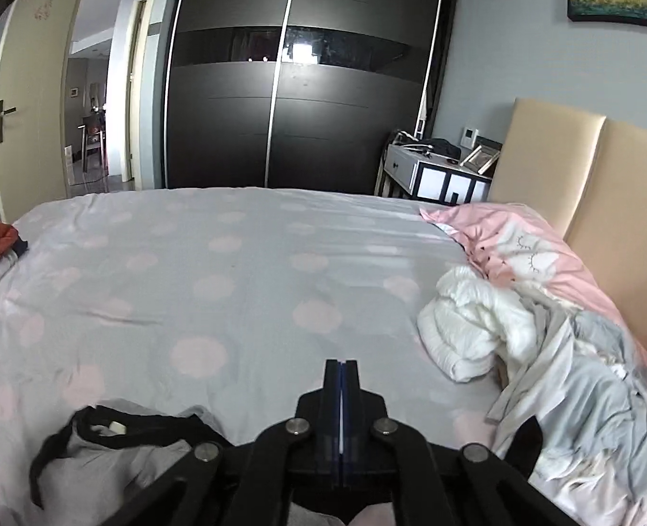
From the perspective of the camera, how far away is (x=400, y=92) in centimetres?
140.7

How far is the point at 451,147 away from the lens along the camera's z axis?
1300mm

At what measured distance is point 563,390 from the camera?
20.9 centimetres

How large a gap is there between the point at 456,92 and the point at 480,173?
63.8 centimetres

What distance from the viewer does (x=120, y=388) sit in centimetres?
26.5

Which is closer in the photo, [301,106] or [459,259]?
[459,259]

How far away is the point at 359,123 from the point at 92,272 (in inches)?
57.17

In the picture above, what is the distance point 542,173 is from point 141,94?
1.838 metres

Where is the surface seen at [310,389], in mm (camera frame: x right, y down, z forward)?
(-16, 142, 312)

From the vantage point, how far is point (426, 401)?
30.8 cm

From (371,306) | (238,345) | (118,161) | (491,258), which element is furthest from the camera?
(118,161)

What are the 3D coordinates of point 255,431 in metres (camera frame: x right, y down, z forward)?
(-0.071, 0.167, 0.257)

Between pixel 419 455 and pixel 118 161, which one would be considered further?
pixel 118 161

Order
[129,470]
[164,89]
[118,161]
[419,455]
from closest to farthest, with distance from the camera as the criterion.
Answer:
[419,455], [129,470], [164,89], [118,161]

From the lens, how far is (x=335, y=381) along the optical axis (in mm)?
98

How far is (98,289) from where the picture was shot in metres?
0.401

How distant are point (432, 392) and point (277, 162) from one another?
1495mm

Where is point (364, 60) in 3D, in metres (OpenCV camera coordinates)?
(0.195, -1.105, 1.315)

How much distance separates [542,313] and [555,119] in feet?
2.447

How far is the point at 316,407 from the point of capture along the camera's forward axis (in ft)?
0.295

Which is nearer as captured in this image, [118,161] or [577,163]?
[577,163]

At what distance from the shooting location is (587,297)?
442 mm

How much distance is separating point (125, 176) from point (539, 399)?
2.756 meters
